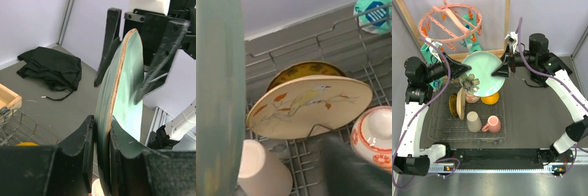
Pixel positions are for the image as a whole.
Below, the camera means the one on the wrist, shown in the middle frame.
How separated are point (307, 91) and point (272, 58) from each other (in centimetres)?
21.0

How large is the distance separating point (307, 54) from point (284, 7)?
18.1cm

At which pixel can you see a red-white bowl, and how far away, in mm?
(386, 136), 477 mm

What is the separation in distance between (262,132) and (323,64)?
156mm

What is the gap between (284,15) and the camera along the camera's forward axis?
812 millimetres

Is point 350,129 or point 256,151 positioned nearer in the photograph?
point 256,151

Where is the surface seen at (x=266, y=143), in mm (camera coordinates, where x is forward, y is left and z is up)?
(594, 55, -90)

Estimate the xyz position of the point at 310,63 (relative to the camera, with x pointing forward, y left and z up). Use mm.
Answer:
(500, -26, 57)

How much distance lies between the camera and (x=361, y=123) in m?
0.51

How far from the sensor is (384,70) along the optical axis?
2.022ft

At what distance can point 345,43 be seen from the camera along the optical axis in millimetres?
677

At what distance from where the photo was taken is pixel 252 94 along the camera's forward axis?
669 mm

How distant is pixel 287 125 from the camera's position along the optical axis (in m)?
0.53

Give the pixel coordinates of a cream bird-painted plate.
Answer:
(311,106)

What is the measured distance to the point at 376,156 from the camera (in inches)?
19.23

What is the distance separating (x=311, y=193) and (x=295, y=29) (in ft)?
2.23

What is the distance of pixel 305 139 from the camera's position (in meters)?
0.58

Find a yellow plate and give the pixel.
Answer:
[311, 72]

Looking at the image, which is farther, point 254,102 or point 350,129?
point 254,102

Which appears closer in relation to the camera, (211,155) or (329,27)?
(211,155)
